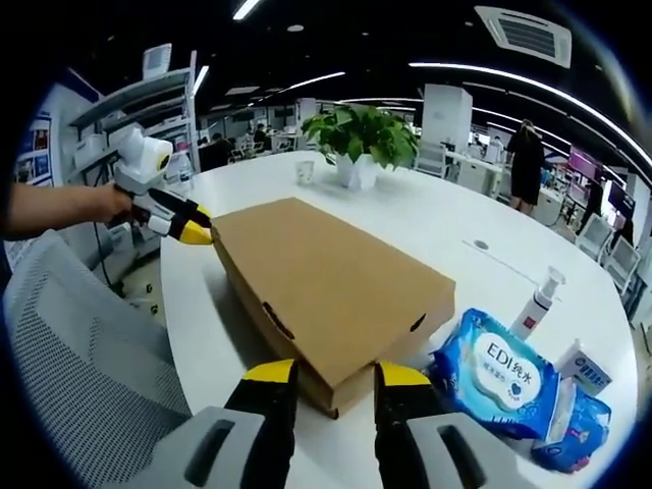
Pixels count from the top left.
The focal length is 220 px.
| the point at (274, 159) vs the point at (221, 118) farther | The point at (221, 118) |
| the point at (440, 356) vs the point at (202, 344) farther | The point at (202, 344) |
| the point at (284, 169) vs the point at (297, 324) farther | The point at (284, 169) |
| the point at (448, 331) depth estimate | 24.4 cm |
| Euclidean distance the point at (284, 169) to the point at (221, 118) | 615.5 cm |
